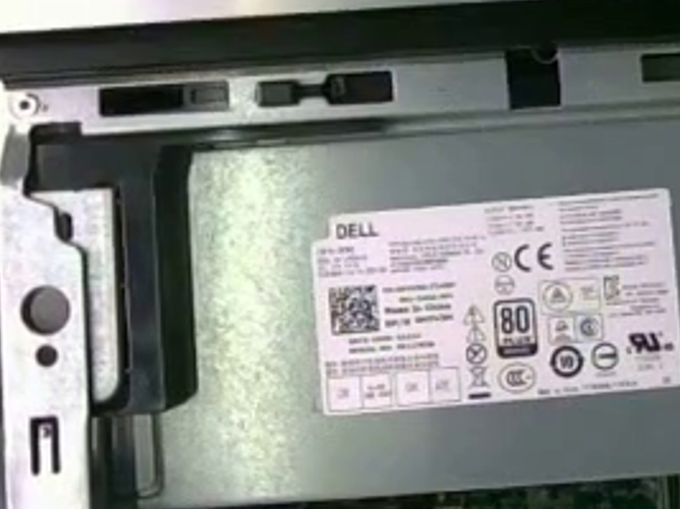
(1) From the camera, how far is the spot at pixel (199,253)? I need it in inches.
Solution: Roughly 8.8 in.
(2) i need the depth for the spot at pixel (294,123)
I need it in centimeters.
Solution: Maybe 21.1 cm.
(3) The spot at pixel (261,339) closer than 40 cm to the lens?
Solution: yes
